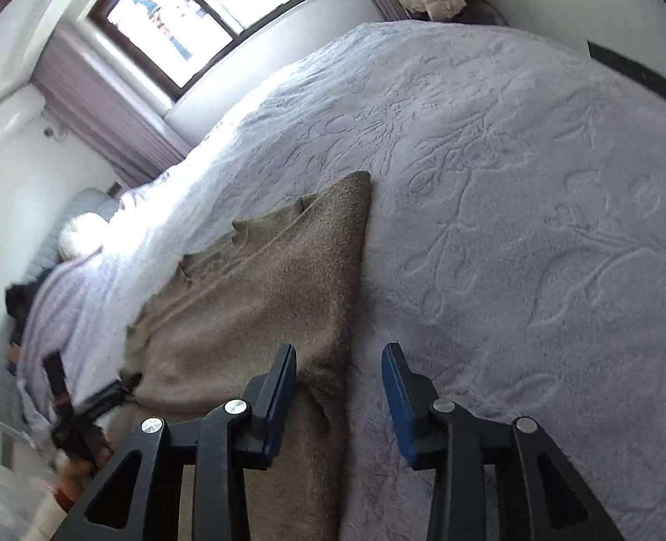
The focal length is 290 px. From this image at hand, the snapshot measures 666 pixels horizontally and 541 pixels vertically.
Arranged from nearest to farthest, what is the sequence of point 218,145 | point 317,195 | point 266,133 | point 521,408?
1. point 521,408
2. point 317,195
3. point 266,133
4. point 218,145

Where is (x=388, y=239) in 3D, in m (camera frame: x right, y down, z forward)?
(0.030, -0.017, 0.158)

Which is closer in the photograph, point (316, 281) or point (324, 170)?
point (316, 281)

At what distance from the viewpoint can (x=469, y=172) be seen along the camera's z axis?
13.8 cm

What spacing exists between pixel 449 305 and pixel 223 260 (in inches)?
9.74

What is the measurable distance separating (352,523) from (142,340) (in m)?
0.376

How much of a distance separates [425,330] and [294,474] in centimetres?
9.1

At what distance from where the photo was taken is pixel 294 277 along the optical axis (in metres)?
0.176

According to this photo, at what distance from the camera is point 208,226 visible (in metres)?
0.403

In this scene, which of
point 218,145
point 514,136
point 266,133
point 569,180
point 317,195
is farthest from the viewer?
point 218,145

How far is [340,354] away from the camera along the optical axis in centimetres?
13.2

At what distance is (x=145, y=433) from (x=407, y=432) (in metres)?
0.076

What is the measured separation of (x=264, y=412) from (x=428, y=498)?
6.8 centimetres

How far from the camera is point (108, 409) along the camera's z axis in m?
0.235

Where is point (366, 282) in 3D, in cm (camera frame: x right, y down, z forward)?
(1.7, 0.6, 15.2)

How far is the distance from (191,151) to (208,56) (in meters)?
0.739

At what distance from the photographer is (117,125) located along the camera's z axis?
1472 millimetres

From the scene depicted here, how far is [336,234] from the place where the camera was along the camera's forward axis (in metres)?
0.171

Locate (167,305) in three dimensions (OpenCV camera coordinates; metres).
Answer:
(-0.218, 0.044, 0.332)

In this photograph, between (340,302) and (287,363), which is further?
(340,302)

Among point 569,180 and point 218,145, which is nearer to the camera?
point 569,180

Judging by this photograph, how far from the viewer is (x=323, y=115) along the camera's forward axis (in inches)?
14.09

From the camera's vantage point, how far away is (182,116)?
163.7cm
